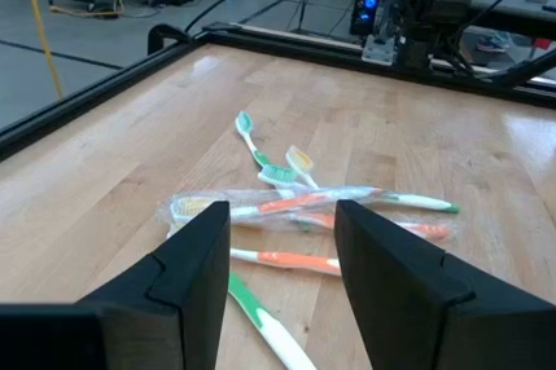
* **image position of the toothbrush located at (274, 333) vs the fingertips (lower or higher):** lower
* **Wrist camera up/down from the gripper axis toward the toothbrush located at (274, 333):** down
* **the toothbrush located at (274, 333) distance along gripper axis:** 9.5 centimeters
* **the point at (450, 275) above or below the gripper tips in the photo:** below
